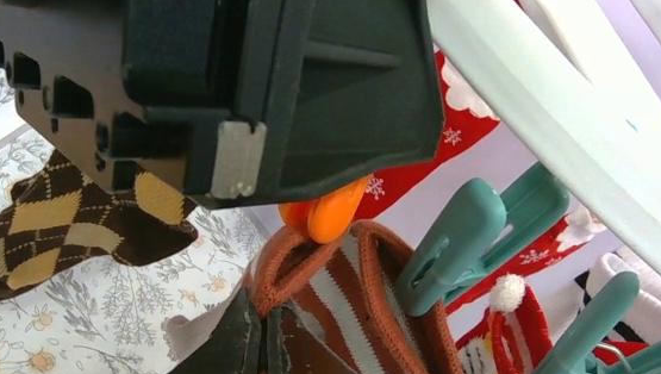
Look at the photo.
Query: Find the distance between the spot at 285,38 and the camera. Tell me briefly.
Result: 7 centimeters.
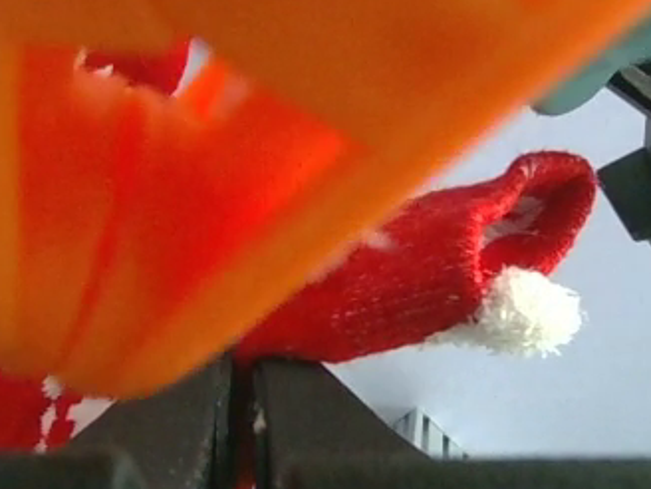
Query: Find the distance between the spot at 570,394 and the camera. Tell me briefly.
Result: 89 centimeters.
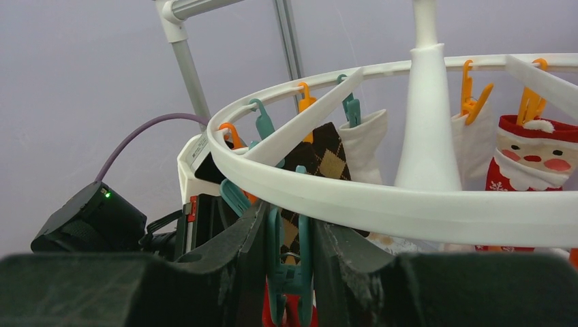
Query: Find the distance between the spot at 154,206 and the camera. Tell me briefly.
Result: 68 centimeters.
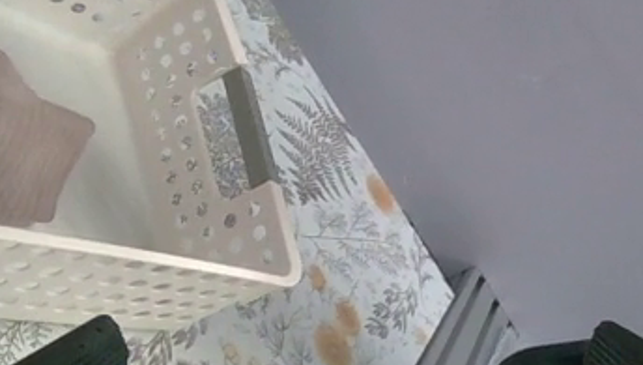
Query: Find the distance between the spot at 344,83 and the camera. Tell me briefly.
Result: 84 centimeters.
